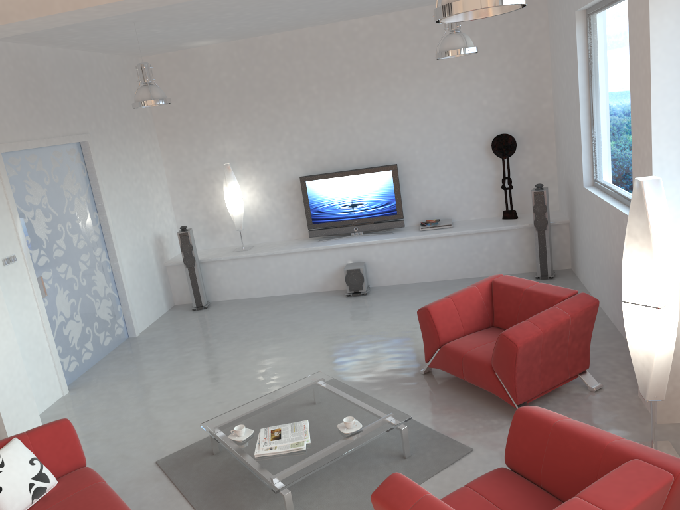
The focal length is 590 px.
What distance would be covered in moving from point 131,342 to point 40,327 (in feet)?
5.11

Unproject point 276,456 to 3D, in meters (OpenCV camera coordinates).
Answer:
(-0.41, 1.31, 3.84)

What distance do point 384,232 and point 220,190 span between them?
2.51m

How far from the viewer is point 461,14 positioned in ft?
8.57

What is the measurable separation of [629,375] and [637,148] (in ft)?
6.31

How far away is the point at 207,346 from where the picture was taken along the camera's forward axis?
6.76m

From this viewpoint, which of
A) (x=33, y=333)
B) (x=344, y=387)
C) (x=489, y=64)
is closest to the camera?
(x=344, y=387)

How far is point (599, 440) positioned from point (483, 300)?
8.00 ft

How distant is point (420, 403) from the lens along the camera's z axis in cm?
481

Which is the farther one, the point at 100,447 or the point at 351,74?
the point at 351,74

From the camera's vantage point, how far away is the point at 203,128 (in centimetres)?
844

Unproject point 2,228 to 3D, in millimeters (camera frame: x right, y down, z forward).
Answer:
(-3117, -249, 5447)

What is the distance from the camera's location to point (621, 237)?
5.18m

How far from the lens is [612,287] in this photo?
5.64 meters

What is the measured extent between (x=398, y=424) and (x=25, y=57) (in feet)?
17.0

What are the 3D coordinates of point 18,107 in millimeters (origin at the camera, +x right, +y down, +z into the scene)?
(-3170, -1459, 5814)

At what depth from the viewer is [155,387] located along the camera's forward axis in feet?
19.3

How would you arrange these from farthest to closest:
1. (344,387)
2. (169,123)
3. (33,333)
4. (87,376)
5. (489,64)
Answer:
(169,123)
(489,64)
(87,376)
(33,333)
(344,387)

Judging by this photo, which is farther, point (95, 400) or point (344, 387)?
point (95, 400)

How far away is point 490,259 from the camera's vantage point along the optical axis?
768 cm

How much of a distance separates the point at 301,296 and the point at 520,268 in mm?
2926

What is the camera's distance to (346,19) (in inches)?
302

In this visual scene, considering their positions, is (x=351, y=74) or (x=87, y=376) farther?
(x=351, y=74)
